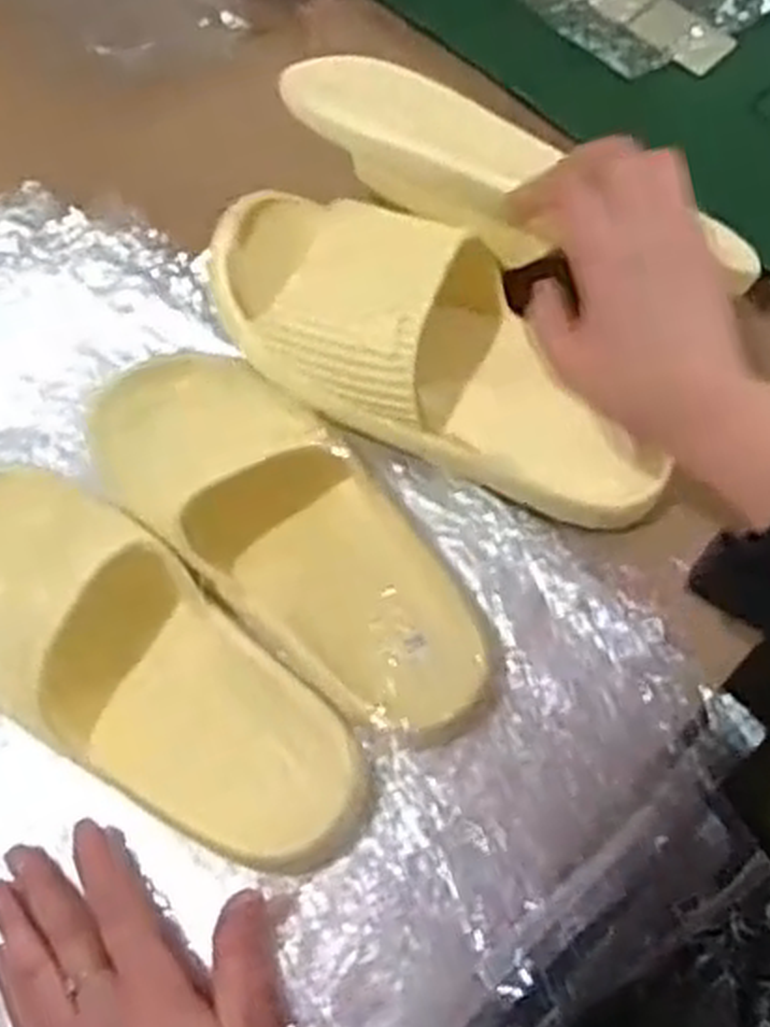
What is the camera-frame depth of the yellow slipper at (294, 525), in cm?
53.4
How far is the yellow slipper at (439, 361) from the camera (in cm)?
57.0
